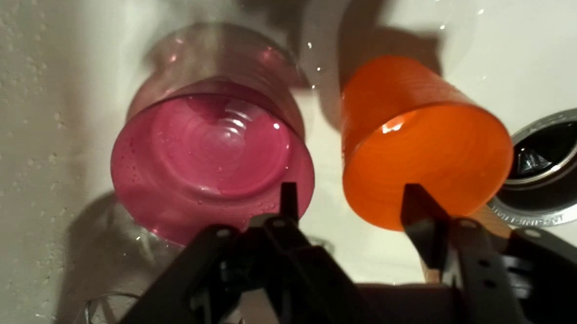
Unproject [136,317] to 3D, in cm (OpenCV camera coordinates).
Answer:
(-3.5, 3.6, 8.1)

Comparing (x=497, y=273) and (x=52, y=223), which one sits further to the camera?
(x=52, y=223)

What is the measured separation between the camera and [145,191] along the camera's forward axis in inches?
9.38

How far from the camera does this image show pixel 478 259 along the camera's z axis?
3.82 inches

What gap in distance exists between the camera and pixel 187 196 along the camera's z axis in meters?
0.269

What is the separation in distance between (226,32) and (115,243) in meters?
0.186

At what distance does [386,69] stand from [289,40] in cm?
6.0

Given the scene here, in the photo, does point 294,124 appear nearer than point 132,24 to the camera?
No

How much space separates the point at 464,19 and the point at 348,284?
0.619 ft

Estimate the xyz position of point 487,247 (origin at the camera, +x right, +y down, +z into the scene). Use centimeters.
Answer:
(5.8, 2.5, 10.5)

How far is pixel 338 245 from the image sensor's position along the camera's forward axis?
31.1 cm

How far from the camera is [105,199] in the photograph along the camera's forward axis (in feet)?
0.824

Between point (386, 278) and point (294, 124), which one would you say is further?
point (386, 278)

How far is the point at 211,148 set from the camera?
25.0cm

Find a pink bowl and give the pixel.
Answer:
[212,150]

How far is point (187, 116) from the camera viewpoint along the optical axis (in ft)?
0.771

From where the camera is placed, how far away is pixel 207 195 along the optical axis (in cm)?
27.1

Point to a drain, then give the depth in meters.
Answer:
(549, 165), 0.301 meters

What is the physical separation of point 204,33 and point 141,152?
0.087 m
